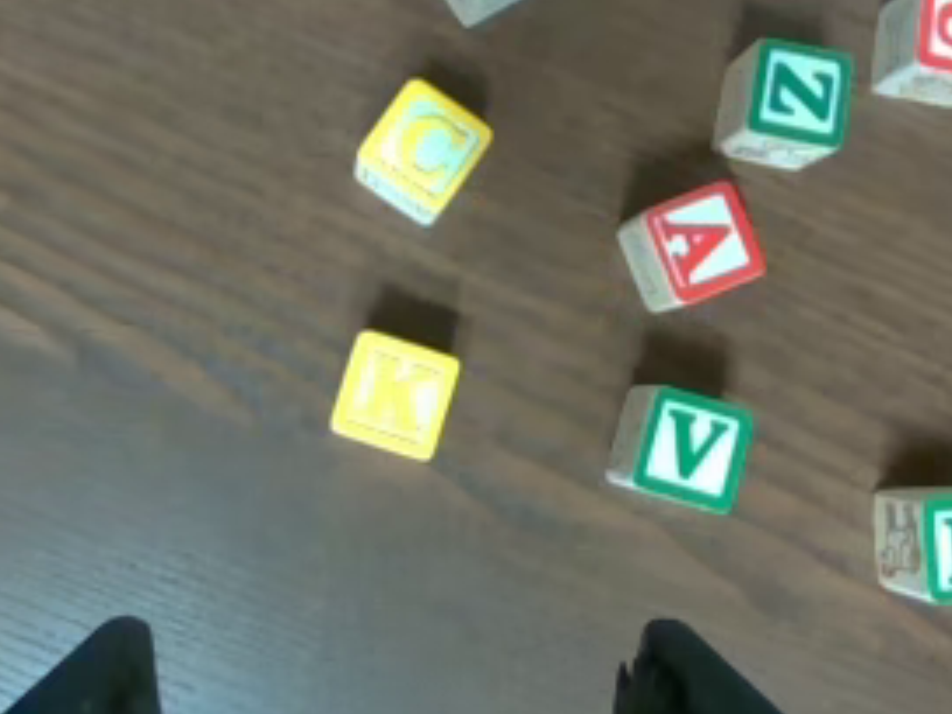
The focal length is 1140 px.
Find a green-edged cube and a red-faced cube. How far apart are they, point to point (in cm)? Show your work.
Green-edged cube: pixel (782, 106), depth: about 33.7 cm
Red-faced cube: pixel (691, 243), depth: about 33.1 cm
Offset in the image plane: about 5.0 cm
Depth offset = 33.7 - 33.1 = 0.6 cm
Distance = sqrt(offset in the image plane^2 + depth offset^2) = sqrt(5.0^2 + 0.6^2) = 5.0 cm
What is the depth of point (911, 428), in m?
0.359
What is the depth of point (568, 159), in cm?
36.3
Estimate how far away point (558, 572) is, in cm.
34.8
